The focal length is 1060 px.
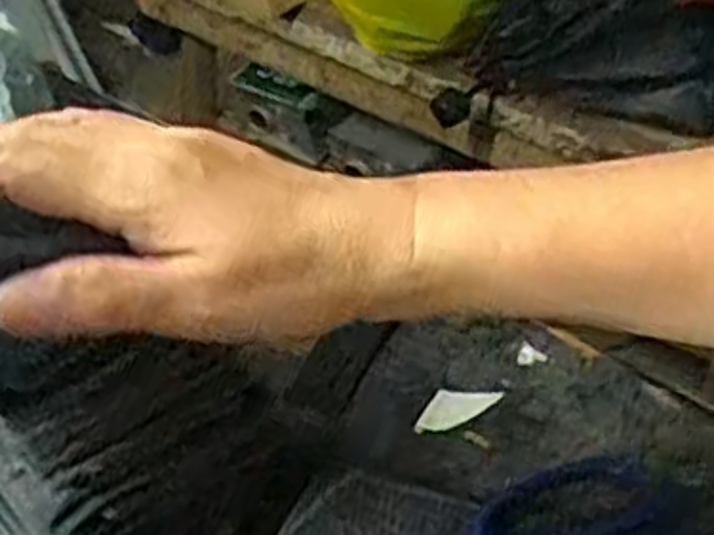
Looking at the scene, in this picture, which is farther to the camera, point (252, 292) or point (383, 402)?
point (383, 402)

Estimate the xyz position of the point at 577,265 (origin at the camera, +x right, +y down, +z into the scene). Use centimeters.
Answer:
(6.7, -0.1, 31.6)

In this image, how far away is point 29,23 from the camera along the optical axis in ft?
6.789

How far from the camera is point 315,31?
1.332 metres

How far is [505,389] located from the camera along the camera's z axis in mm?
477

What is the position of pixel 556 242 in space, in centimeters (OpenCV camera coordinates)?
(6.0, -0.7, 31.5)

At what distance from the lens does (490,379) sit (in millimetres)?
480

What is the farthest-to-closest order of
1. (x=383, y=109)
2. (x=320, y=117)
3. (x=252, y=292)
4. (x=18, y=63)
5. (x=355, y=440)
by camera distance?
(x=320, y=117) > (x=383, y=109) > (x=18, y=63) > (x=355, y=440) > (x=252, y=292)

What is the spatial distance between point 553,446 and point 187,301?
20.5cm

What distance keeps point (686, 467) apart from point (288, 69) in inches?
41.12

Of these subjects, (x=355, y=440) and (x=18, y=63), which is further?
(x=18, y=63)

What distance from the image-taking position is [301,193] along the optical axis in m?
0.328

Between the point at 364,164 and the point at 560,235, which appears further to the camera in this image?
the point at 364,164

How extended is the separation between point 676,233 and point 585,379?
16.9cm

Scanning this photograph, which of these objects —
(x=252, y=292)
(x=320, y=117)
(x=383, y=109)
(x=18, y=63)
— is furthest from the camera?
(x=320, y=117)

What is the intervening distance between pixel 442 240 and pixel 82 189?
10.6cm

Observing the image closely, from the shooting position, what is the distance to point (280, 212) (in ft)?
1.042

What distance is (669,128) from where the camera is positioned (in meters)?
1.005

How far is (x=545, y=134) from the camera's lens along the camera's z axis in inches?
44.21

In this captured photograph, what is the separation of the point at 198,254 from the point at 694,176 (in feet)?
0.495

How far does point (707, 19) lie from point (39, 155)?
963mm

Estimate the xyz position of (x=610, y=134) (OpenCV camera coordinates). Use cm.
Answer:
(26.0, -13.7, 107.1)

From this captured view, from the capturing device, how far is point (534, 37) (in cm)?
108.0
